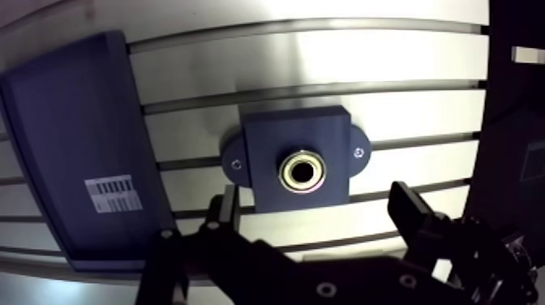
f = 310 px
Prompt: Camera-to-housing at (268, 154) range?
Response: approximately 22.0 cm

Prompt: What is the distance between the camera and the spot at pixel (348, 248)?
Response: approximately 29.3 cm

Prompt: Work out how far the bearing at (302, 173) is from the housing at (268, 154).
Response: approximately 2.9 cm

Prompt: Determine whether the spot at pixel (160, 98) is positioned at a distance of less than 9.4 cm from the camera.
Response: no

Prompt: What's the length of the vector from the spot at pixel (134, 185) to the spot at pixel (521, 216)?
Response: approximately 219.0 cm

Prompt: Give the depth of the spot at pixel (134, 185) relative to the camera.
Response: approximately 25.0 cm

Prompt: If I drew a straight line from the spot at pixel (226, 182) to the spot at pixel (133, 281), how long would it be?
Response: approximately 16.2 cm

Prompt: how far away is the bearing at (302, 173) from the camera in this shot
Response: approximately 22.5 cm

